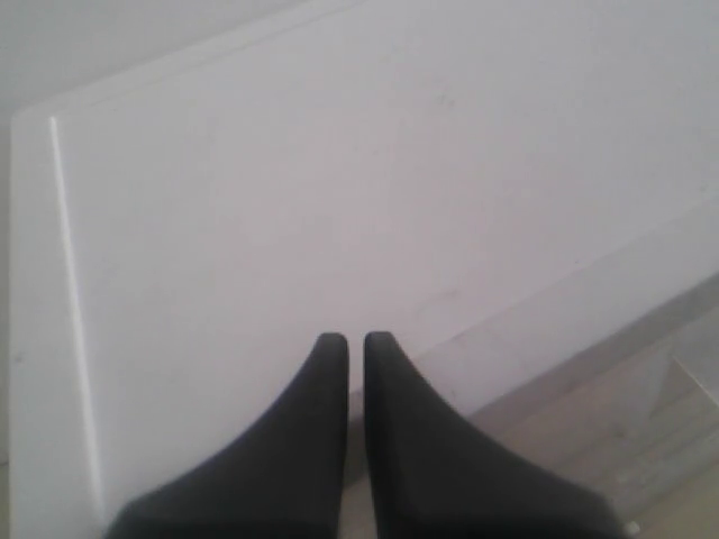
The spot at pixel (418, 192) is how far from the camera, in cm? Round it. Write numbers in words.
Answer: nineteen centimetres
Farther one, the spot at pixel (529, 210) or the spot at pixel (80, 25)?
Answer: the spot at pixel (80, 25)
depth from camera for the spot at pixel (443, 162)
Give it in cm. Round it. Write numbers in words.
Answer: twenty centimetres
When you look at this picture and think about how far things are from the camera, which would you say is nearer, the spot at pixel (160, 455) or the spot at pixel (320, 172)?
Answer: the spot at pixel (160, 455)
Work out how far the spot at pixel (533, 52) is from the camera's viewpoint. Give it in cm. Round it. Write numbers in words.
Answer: twenty-four centimetres
